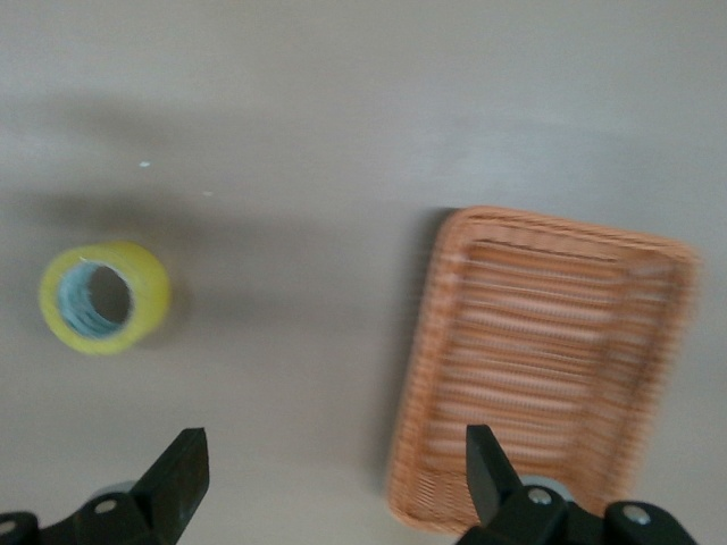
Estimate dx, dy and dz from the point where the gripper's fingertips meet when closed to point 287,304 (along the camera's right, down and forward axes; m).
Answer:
(-0.072, -0.028, 0.299)

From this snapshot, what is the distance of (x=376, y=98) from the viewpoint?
0.426m

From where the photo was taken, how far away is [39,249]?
452 millimetres

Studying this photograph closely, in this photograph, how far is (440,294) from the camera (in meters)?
0.414

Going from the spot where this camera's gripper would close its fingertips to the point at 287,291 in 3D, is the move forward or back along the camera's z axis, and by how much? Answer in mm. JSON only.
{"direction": "forward", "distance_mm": 296}

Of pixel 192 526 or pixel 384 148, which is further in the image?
pixel 192 526

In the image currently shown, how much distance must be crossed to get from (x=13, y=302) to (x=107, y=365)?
4.58 inches

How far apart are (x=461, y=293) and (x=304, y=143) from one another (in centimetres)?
21.9

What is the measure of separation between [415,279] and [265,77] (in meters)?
0.248

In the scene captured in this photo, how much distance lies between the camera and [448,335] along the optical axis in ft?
1.510

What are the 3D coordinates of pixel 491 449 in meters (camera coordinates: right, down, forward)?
(0.037, 0.051, 0.128)

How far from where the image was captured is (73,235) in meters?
0.449

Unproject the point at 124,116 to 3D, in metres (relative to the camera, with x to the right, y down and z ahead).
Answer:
(-0.237, -0.155, 0.428)

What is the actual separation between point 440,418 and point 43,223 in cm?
46.3

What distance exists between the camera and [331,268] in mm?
456

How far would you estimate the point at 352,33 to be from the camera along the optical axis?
415mm

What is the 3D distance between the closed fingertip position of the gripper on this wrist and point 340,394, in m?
0.324

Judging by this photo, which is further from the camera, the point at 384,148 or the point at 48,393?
the point at 48,393

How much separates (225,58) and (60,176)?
0.672 feet

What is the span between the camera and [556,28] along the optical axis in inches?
16.34

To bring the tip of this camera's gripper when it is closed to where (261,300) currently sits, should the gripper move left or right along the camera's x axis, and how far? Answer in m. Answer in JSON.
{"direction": "left", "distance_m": 0.099}

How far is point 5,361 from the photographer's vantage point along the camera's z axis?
471 millimetres

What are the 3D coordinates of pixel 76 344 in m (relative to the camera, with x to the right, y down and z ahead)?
(-0.275, 0.067, 0.414)

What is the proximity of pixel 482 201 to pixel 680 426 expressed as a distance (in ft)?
1.131
